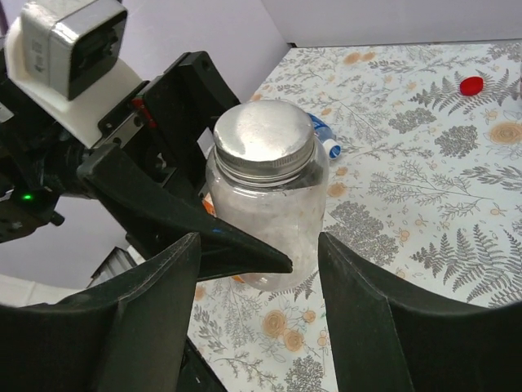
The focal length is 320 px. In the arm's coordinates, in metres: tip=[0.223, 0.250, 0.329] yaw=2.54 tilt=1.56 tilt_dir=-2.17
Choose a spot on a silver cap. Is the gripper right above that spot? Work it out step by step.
Silver cap: pixel (263, 138)
Where the gripper would land: (408, 369)
Error right in the picture ≈ 0.014 m (as if seen from straight overhead; perspective puts the point's pixel left of the landing spot)
Error up in the picture ≈ 0.046 m
Picture right, in the arm's axes = (cos(yaw), sin(yaw)) = (cos(2.54), sin(2.54)) = (-0.824, 0.566)
Picture up, in the arm's axes = (-sin(yaw), cos(yaw)) = (-0.566, -0.824)
Move = error right × picture right + error up × picture up = 0.014 × (-0.824, 0.566) + 0.046 × (-0.566, -0.824) = (-0.038, -0.030) m
New position = tip + move = (0.223, 0.250) + (-0.038, -0.030) = (0.185, 0.220) m
Length of the move = √((-0.038)² + (-0.030)²) = 0.048 m
Lined up (within 0.02 m)? 0.048 ≥ 0.02, so no
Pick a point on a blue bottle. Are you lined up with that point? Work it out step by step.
Blue bottle: pixel (329, 139)
Where the gripper would land: (408, 369)
Error right in the picture ≈ -0.025 m
Error up in the picture ≈ 0.360 m
Picture right, in the arm's axes = (cos(yaw), sin(yaw)) = (cos(2.54), sin(2.54)) = (-0.824, 0.566)
Picture up, in the arm's axes = (-sin(yaw), cos(yaw)) = (-0.566, -0.824)
Move = error right × picture right + error up × picture up = -0.025 × (-0.824, 0.566) + 0.360 × (-0.566, -0.824) = (-0.183, -0.311) m
New position = tip + move = (0.223, 0.250) + (-0.183, -0.311) = (0.040, -0.061) m
Length of the move = √((-0.183)² + (-0.311)²) = 0.361 m
Lined up (within 0.02 m)? 0.361 ≥ 0.02, so no
